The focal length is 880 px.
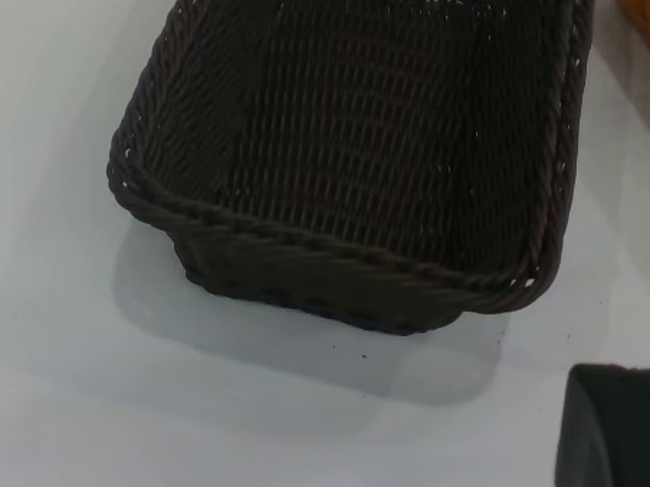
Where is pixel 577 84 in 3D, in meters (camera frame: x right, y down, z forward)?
(0.123, -0.078, 0.436)

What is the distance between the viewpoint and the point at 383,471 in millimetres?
420

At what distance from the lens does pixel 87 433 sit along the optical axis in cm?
41.9

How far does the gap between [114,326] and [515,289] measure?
20.5 centimetres

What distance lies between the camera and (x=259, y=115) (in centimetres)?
52.3

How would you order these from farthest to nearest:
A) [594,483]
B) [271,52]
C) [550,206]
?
[271,52] > [550,206] > [594,483]

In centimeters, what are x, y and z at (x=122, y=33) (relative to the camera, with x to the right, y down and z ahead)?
(-13.0, -13.6, 56.5)

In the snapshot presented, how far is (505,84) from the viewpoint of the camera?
0.515 meters

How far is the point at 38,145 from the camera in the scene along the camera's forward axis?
51.0cm

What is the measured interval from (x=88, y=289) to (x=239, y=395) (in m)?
0.100

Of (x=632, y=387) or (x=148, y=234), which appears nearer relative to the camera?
(x=632, y=387)

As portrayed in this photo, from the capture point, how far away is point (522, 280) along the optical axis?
37.0cm

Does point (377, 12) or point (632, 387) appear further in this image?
point (377, 12)

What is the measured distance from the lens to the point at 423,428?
1.423 ft

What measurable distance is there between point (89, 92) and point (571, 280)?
304 mm

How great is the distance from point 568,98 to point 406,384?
0.161m

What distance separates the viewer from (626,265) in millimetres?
497

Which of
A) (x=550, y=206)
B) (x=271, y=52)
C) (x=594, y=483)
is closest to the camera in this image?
(x=594, y=483)

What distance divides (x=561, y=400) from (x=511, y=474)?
327 mm

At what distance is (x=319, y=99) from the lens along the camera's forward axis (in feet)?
1.751

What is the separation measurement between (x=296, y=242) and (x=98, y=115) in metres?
0.217

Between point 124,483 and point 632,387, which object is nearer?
point 632,387

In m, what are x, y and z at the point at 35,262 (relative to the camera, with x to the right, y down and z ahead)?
(-0.155, 0.010, 0.468)
